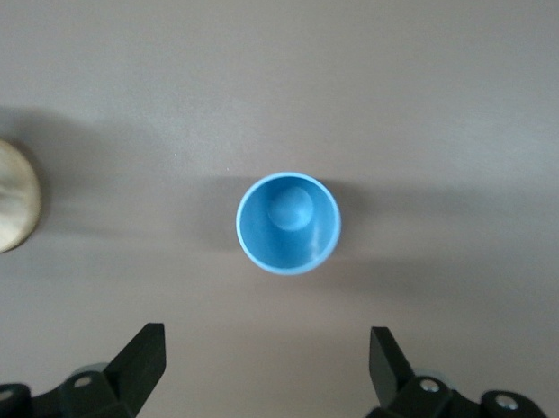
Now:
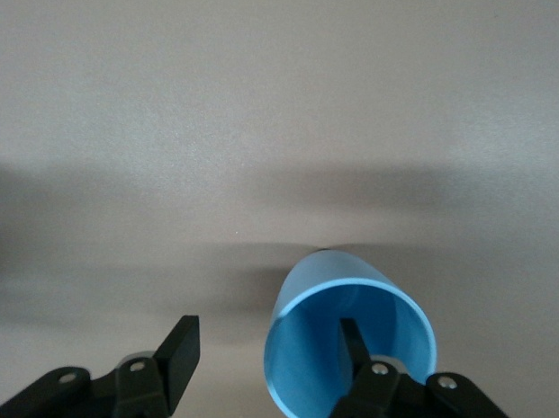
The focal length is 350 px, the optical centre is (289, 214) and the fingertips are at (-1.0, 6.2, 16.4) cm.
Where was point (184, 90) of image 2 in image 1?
[194, 68]
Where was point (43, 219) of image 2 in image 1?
[91, 158]
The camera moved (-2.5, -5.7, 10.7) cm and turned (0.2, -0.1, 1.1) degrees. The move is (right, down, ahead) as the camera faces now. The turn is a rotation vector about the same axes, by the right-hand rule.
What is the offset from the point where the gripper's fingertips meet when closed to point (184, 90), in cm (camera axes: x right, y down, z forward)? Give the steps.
Match in image 1: (194, 68)
Lens distortion: small
Corrected for the turn = (194, 68) rotated by (-0.2, 0.1, -1.1) degrees = (192, 71)
Shift in y = 71 - 90 = -19 px
Pixels from centre = 71 - 214 = -143 px
Depth = (focal length * move down - pixels from centre * move ahead) / shift = (350 * (-5.7) - (-143) * 10.7) / (-19) = (-1995 - (-1530.1)) / (-19) = -464.9 / (-19) = 24.5 cm
Right of the camera = (x - centre x) * depth / focal length = (184 - 289) * 24.5 / 350 = -7.3 cm
Down from the camera = (y - centre y) * depth / focal length = (90 - 214) * 24.5 / 350 = -8.7 cm
Offset = (right, down, depth) - fingertips = (-7.3, -8.7, 24.5) - (-1.0, 6.2, 16.4) = (-6.3, -14.9, 8.1) cm
Is that point where the fingertips would close? no
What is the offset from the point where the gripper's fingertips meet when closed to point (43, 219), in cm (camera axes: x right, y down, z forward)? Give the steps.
Match in image 1: (91, 158)
Lens distortion: small
Corrected for the turn = (91, 158) rotated by (-0.2, 0.1, -1.1) degrees = (91, 163)
Shift in y = 163 - 219 = -56 px
Pixels from centre = 163 - 214 = -51 px
Depth = (focal length * move down - pixels from centre * move ahead) / shift = (350 * (-5.7) - (-51) * 10.7) / (-56) = (-1995 - (-545.7)) / (-56) = -1449.3 / (-56) = 25.9 cm
Right of the camera ~ -18.5 cm
Down from the camera ~ 0.4 cm
Offset = (right, down, depth) - fingertips = (-18.5, 0.4, 25.9) - (-1.0, 6.2, 16.4) = (-17.5, -5.8, 9.5) cm
Is that point where the fingertips would close? no
